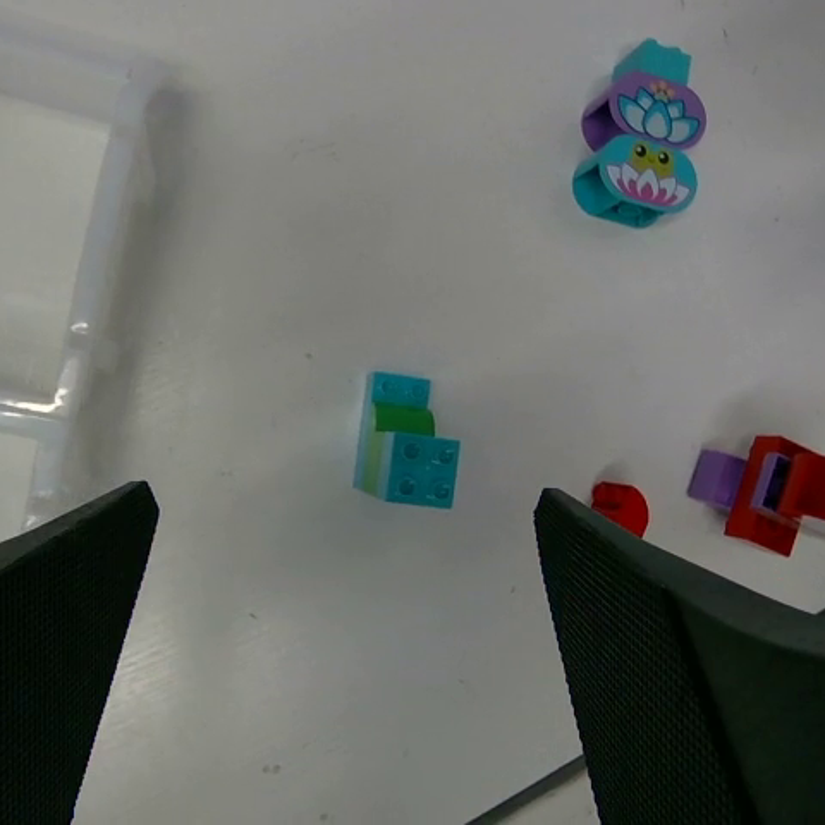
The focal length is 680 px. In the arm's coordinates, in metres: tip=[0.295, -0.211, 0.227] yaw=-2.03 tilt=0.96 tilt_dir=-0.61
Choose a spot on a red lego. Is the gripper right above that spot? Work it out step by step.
Red lego: at (617, 502)
Spot straight below the gripper: (272, 473)
Offset right in the picture ≈ 0.190 m
Offset up in the picture ≈ -0.014 m
Picture right, in the arm's axes = (cos(yaw), sin(yaw)) = (cos(-2.03), sin(-2.03)) = (-0.443, -0.896)
Picture up, in the arm's axes = (-sin(yaw), cos(yaw)) = (0.896, -0.443)
Move = offset right × picture right + offset up × picture up = 0.190 × (-0.443, -0.896) + (-0.014) × (0.896, -0.443) = (-0.097, -0.164) m
Target = tip + move = (0.295, -0.211) + (-0.097, -0.164) = (0.198, -0.375) m
Length of the move = √((-0.097)² + (-0.164)²) = 0.191 m
Lined up (within 0.02 m)? 0.191 ≥ 0.02, so no
